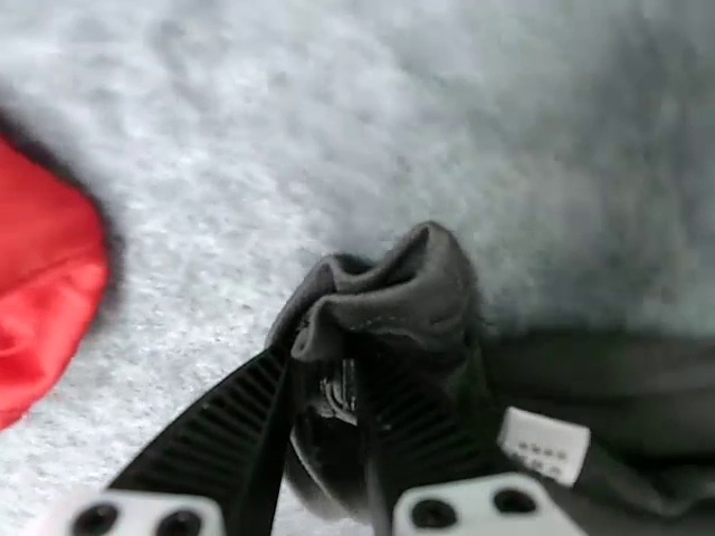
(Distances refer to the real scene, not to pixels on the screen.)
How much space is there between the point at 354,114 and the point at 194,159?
3.3 centimetres

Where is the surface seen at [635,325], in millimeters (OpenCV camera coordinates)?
(67, 15, 117)

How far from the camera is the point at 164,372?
14.4cm

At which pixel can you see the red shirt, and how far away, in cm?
[39, 289], 11.3 cm

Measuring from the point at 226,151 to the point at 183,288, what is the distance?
0.040 metres

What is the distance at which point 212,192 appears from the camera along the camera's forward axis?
0.343 ft

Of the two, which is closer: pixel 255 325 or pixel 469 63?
pixel 469 63

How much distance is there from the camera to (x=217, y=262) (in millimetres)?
117

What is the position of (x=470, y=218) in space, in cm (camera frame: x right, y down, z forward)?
(2.6, -0.9, 10.4)

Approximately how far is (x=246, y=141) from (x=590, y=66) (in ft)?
0.201

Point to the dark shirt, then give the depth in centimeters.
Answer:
(415, 280), 10.9 centimeters

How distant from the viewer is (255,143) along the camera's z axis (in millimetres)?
97

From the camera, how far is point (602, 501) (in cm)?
12.8

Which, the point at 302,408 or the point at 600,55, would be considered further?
the point at 302,408

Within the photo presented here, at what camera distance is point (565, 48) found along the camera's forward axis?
83 mm

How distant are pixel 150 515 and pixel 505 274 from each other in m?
0.082

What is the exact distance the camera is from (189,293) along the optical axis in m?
0.124

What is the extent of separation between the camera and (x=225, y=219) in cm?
10.9
